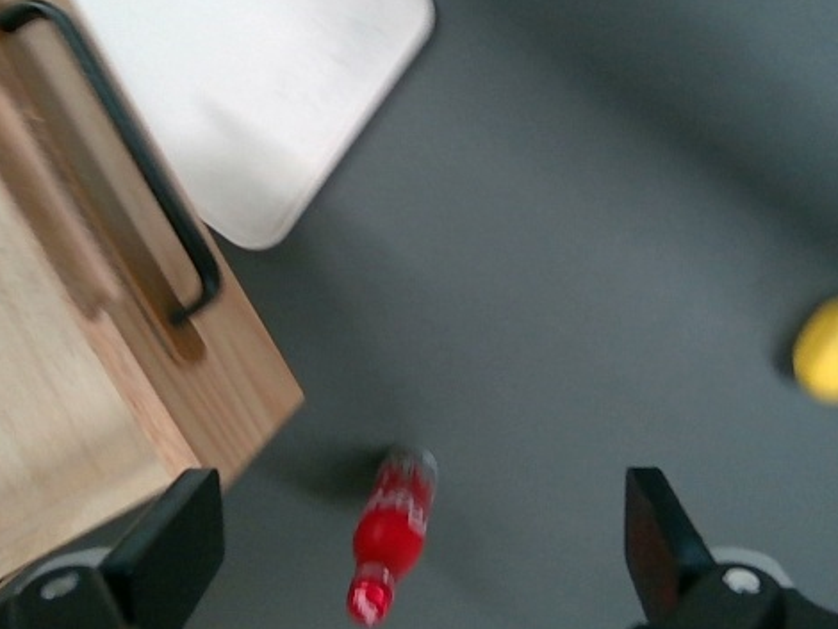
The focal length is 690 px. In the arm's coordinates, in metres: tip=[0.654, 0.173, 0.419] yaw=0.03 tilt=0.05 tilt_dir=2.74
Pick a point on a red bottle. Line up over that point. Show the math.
Red bottle: pixel (389, 535)
Spot straight below the gripper: (471, 253)
Gap right in the picture ≈ -0.058 m
Gap up in the picture ≈ -0.186 m
Picture right, in the arm's axes = (cos(yaw), sin(yaw)) = (cos(0.03), sin(0.03)) = (1.000, 0.030)
Picture up, in the arm's axes = (-sin(yaw), cos(yaw)) = (-0.030, 1.000)
Move = gap right * picture right + gap up * picture up = -0.058 * (1.000, 0.030) + (-0.186) * (-0.030, 1.000) = (-0.052, -0.188) m
New position = tip + move = (0.654, 0.173) + (-0.052, -0.188) = (0.602, -0.015) m
Length of the move = sqrt((-0.052)^2 + (-0.188)^2) = 0.195 m
Lined up before moving (within 0.02 m)? 0.195 >= 0.02, so no
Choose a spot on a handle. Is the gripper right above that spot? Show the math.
Handle: pixel (9, 18)
Spot straight below the gripper: (471, 253)
Gap right in the picture ≈ -0.198 m
Gap up in the picture ≈ 0.142 m
Picture right, in the arm's axes = (cos(yaw), sin(yaw)) = (cos(0.03), sin(0.03)) = (1.000, 0.030)
Picture up, in the arm's axes = (-sin(yaw), cos(yaw)) = (-0.030, 1.000)
Move = gap right * picture right + gap up * picture up = -0.198 * (1.000, 0.030) + 0.142 * (-0.030, 1.000) = (-0.202, 0.136) m
New position = tip + move = (0.654, 0.173) + (-0.202, 0.136) = (0.452, 0.309) m
Length of the move = sqrt((-0.202)^2 + 0.136^2) = 0.244 m
Lined up (within 0.02 m)? 0.244 >= 0.02, so no
